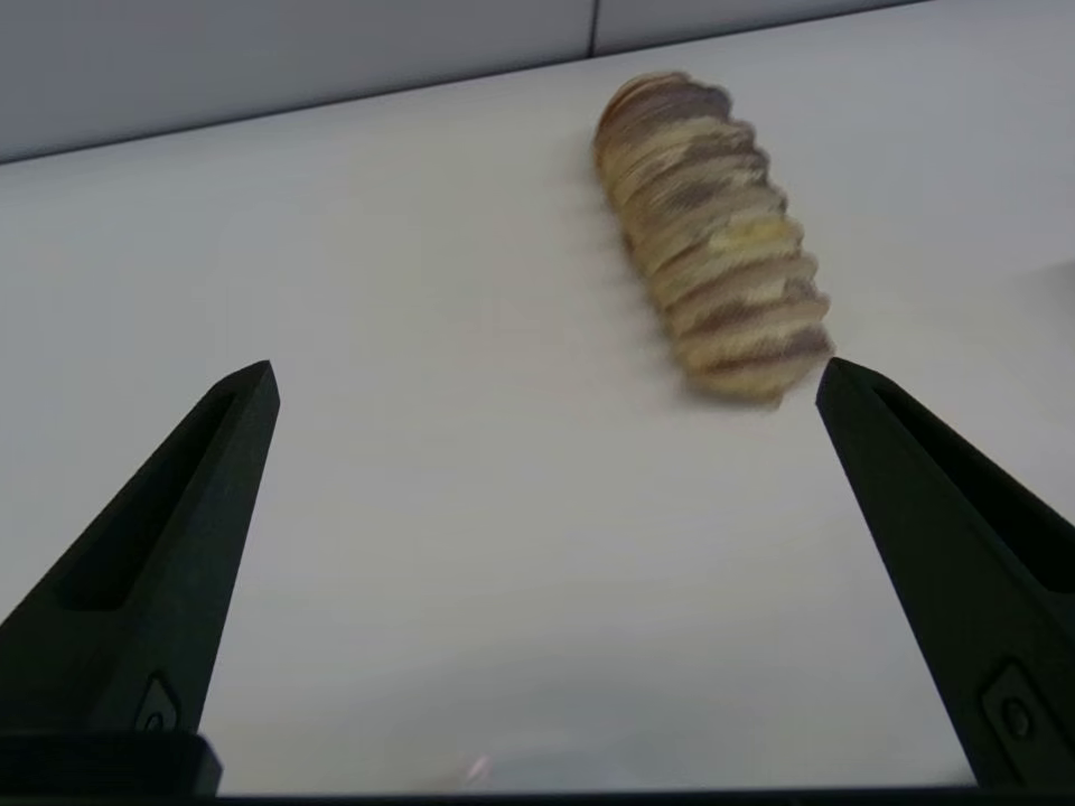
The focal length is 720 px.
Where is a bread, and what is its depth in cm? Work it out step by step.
Position in the image: (711, 240)
Opposite edges: (641, 76), (782, 398)
Apparent size = √((782 − 641)² + (398 − 76)²) = 352 px
True size ≈ 15.1 cm
Distance = focal length × true size / apparent size = 720 × 15.1 / 352 = 30.9 cm
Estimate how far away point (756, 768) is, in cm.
27.3
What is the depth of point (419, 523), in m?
0.302
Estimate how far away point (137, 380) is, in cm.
32.3
